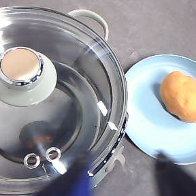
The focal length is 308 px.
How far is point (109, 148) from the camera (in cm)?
37.1
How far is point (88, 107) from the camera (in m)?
0.473
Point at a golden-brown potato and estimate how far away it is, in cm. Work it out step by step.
Pixel: (183, 96)
Edge pixels: (171, 72), (195, 122)
Size in the image = √((195 - 171)² + (122 - 72)²) = 55 px
True size ≈ 9.2 cm
Depth = focal length · true size / size in the image = 308 · 9.2 / 55 = 51.5 cm
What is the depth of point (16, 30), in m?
0.416
